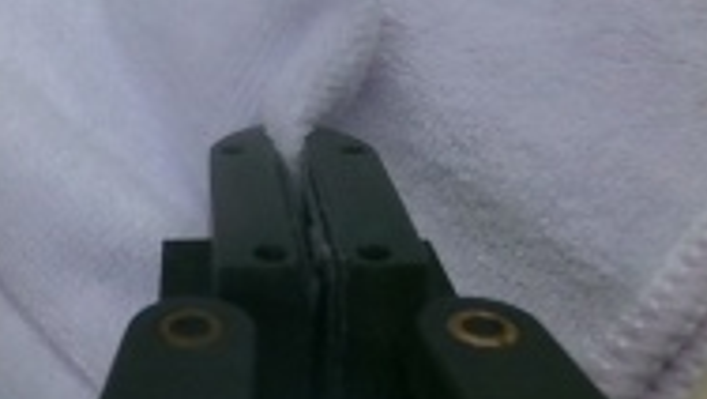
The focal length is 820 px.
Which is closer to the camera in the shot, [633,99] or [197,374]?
[197,374]

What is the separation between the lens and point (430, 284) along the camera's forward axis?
82 millimetres

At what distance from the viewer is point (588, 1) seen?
0.120 metres

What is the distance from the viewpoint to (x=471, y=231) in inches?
4.28

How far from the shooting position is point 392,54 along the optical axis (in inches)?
4.72

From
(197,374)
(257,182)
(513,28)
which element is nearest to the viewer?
(197,374)

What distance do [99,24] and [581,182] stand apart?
83mm

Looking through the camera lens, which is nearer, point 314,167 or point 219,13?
point 314,167

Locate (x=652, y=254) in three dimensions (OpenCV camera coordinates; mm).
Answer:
(34, 6, 102)

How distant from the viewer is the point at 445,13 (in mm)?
122

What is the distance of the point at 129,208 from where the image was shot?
104mm

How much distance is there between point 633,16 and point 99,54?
81 mm

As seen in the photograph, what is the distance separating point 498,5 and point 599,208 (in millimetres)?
36

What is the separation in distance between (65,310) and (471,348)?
0.056 m

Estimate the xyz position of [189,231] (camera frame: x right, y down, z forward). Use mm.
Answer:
(-21, 4, 101)

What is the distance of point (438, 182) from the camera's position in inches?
4.41

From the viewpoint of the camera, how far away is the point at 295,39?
0.118m

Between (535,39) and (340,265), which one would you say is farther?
(535,39)

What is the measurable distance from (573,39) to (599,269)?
3.3 centimetres

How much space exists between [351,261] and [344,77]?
1.63 inches

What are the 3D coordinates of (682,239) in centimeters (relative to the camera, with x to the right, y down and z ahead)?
(3.7, 0.4, 10.2)

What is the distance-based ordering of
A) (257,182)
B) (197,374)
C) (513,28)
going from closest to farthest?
(197,374) → (257,182) → (513,28)

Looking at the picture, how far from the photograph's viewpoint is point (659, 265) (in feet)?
0.331
